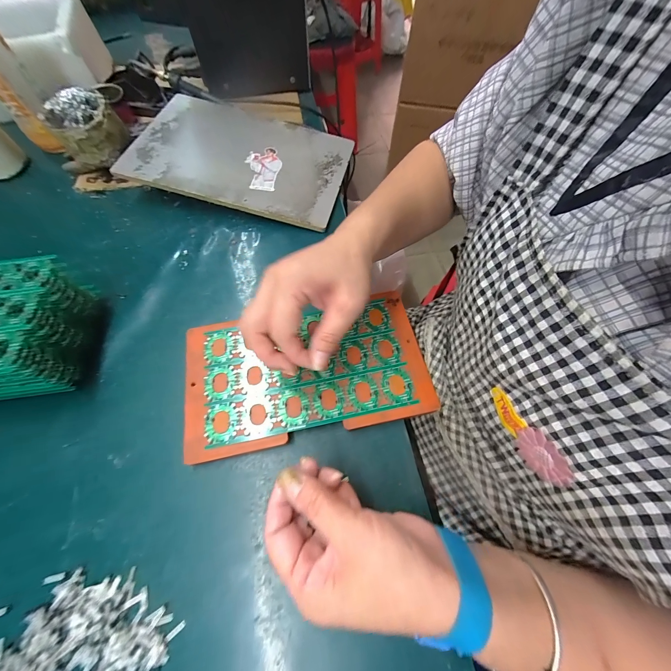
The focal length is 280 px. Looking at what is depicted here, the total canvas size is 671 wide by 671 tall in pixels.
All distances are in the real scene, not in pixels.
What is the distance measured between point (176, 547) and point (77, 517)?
3.69 inches

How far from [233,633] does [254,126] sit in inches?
24.30

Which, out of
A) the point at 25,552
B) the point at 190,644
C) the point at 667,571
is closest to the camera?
the point at 667,571

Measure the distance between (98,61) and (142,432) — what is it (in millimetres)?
783

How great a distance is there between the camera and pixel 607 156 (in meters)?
0.17

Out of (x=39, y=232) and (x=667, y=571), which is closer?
(x=667, y=571)

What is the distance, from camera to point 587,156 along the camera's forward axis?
17.7 centimetres

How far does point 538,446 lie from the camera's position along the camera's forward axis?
195 millimetres

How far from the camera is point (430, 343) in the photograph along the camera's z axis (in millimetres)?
363

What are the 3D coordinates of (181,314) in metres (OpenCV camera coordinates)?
(-0.184, -0.025, 0.341)

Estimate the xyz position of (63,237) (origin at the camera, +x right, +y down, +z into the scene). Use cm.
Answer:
(-37.6, -13.5, 39.3)

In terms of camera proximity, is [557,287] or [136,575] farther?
[136,575]

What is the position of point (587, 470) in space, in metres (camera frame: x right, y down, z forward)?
(0.151, 0.081, 0.170)

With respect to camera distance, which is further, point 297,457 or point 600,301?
point 297,457

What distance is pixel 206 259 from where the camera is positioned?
0.38m

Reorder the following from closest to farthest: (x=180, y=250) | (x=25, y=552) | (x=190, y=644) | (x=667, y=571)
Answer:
(x=667, y=571) < (x=190, y=644) < (x=25, y=552) < (x=180, y=250)

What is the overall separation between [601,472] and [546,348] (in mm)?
75

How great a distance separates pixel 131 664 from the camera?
20.6 cm

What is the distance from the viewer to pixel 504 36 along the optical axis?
1129 millimetres

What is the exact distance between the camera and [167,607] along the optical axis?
0.22 metres

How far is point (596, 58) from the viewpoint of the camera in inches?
6.40

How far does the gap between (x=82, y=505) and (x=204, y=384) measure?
142 millimetres

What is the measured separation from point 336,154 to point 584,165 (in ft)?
1.18
